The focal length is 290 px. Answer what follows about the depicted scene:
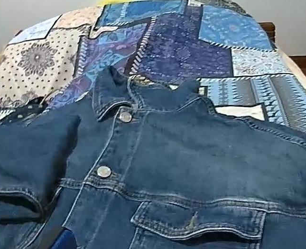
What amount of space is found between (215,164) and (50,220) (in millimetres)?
196

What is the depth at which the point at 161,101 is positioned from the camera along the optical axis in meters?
0.438

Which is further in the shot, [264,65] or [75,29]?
[75,29]

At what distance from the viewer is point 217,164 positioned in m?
0.325

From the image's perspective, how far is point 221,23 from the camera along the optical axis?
0.726 m

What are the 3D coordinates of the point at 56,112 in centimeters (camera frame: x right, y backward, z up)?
(-16.1, -46.7, 2.2)

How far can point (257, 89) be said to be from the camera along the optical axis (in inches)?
18.88

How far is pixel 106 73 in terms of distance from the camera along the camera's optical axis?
0.469 meters

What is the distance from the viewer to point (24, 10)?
1.491 m

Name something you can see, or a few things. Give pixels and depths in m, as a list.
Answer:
- denim jacket (206, 215): 0.269 m

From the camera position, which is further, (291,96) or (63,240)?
(291,96)

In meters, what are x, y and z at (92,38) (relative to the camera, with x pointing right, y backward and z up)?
(-0.160, -0.727, 0.222)

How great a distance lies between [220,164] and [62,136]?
0.220 m

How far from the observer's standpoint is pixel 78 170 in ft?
1.149

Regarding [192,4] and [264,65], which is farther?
[192,4]

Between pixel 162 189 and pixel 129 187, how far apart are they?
0.037 metres

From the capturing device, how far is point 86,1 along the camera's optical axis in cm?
146.3

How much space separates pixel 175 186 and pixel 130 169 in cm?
6.1
